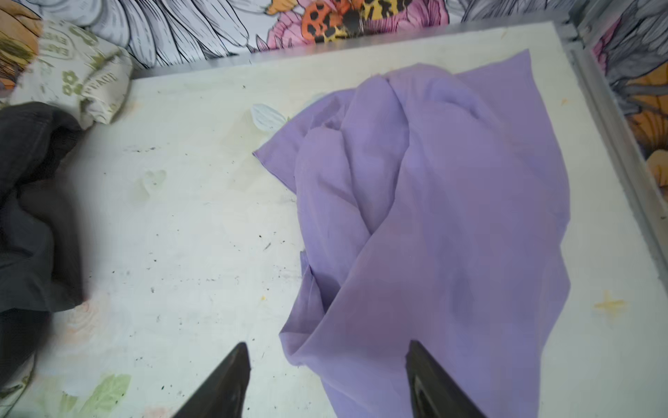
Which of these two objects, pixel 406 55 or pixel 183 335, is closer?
pixel 183 335

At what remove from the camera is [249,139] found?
0.985ft

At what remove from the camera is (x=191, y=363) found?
8.95 inches

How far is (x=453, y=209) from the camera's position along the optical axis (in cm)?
18.1

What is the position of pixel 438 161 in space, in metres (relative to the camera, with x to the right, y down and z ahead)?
(0.093, -0.046, 0.195)

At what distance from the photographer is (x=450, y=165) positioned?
19.2cm

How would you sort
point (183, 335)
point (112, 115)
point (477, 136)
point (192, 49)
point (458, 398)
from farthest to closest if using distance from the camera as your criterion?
point (192, 49) > point (112, 115) > point (183, 335) > point (477, 136) > point (458, 398)

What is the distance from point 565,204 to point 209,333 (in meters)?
0.367

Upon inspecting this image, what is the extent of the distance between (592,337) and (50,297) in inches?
19.59

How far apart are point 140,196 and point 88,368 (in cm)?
18.0

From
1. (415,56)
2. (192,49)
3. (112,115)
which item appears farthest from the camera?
(192,49)

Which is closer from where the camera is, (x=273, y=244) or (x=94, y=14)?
(x=273, y=244)

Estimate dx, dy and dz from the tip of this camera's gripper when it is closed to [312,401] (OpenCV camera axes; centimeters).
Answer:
(-1.2, 9.7, 11.0)

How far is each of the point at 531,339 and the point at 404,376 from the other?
99mm

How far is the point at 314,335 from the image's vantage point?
0.136 metres

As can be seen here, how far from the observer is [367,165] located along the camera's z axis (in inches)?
8.46

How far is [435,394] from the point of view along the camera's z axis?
6.8 cm

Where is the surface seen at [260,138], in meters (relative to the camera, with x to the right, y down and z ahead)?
(-0.086, -0.099, 0.299)

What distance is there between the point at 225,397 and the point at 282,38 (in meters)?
0.421

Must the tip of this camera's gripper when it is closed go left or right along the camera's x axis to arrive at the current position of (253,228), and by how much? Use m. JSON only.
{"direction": "left", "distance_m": 0.081}

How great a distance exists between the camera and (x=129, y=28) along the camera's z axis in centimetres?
33.8

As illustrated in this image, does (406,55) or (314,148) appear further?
(406,55)

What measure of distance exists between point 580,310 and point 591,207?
0.094 m

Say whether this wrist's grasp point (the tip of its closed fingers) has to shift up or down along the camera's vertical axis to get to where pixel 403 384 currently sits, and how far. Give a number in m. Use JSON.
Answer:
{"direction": "down", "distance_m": 0.039}

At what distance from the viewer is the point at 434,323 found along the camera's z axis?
157mm

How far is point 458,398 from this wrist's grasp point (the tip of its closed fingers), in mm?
48

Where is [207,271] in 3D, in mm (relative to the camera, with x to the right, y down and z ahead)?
(-130, 51, 254)
